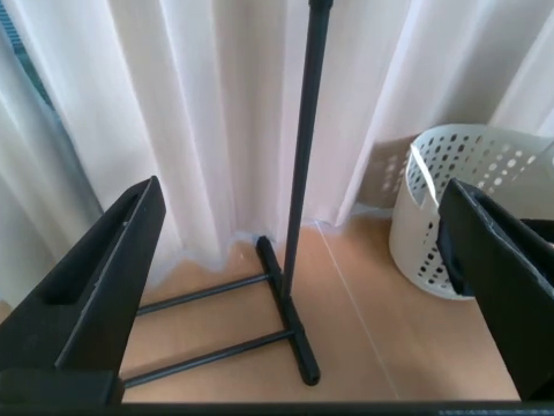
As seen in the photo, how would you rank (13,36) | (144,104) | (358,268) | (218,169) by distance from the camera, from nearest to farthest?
1. (13,36)
2. (144,104)
3. (218,169)
4. (358,268)

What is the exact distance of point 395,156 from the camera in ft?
3.23

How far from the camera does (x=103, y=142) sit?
640 mm

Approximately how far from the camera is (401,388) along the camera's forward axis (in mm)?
838

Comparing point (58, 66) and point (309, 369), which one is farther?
point (309, 369)

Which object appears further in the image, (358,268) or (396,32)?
(358,268)

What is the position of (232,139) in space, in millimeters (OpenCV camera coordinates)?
(-93, -144, 790)

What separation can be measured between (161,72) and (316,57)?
26.5 centimetres

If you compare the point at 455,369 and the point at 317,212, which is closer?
the point at 455,369

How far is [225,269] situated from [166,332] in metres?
0.21

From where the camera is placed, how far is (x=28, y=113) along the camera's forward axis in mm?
561

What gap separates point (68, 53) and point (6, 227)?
0.41 m

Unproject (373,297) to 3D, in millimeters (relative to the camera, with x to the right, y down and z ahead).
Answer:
(249, 231, 983)

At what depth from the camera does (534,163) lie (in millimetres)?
938

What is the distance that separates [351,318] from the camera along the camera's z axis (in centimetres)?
94.2

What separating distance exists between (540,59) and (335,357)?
0.81 meters

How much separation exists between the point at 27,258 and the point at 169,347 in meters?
0.36

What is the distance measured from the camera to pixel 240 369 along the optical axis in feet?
2.79

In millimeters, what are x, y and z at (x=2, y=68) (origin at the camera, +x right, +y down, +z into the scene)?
(-368, -187, 505)

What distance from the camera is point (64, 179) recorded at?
26.29 inches

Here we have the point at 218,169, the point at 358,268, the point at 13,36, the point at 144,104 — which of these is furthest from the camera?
the point at 358,268

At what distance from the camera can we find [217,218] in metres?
0.88

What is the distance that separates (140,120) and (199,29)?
0.20 m
